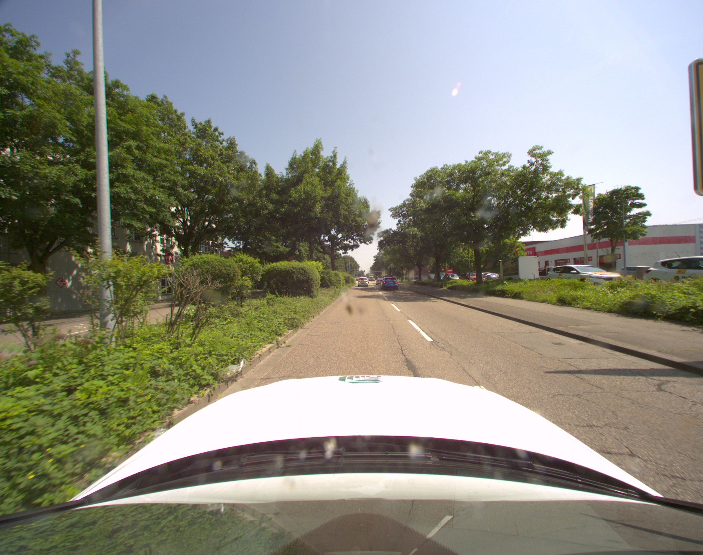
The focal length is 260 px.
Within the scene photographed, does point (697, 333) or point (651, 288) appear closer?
point (697, 333)

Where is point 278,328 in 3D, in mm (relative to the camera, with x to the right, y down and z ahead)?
(-1924, 1279, 6542)

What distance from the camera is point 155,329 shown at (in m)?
4.46

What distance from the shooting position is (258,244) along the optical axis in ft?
143

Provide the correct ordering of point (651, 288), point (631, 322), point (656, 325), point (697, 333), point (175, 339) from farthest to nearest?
1. point (651, 288)
2. point (631, 322)
3. point (656, 325)
4. point (697, 333)
5. point (175, 339)

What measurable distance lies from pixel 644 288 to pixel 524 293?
4777 millimetres

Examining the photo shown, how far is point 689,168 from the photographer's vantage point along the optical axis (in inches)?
180

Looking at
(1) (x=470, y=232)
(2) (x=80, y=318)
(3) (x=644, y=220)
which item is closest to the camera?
(2) (x=80, y=318)

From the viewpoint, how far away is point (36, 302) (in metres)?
4.05

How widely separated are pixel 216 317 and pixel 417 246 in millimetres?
30617

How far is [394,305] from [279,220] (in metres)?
10.6

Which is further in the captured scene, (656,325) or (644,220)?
(644,220)

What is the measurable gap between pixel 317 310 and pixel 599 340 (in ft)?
28.0

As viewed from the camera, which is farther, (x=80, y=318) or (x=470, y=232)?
(x=470, y=232)

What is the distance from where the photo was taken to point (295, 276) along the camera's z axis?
1221 cm

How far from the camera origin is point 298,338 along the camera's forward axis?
662cm

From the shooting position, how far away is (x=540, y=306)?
36.1ft

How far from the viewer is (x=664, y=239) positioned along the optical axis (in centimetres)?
3513

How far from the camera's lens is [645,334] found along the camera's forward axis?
582 centimetres

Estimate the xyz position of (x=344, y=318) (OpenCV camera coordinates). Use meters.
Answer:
(-0.43, 1.56, 9.74)

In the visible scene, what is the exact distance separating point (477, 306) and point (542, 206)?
36.5 feet

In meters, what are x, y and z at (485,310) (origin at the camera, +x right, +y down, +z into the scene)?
(5.49, 1.46, 11.20)

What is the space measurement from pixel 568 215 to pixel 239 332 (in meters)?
24.9
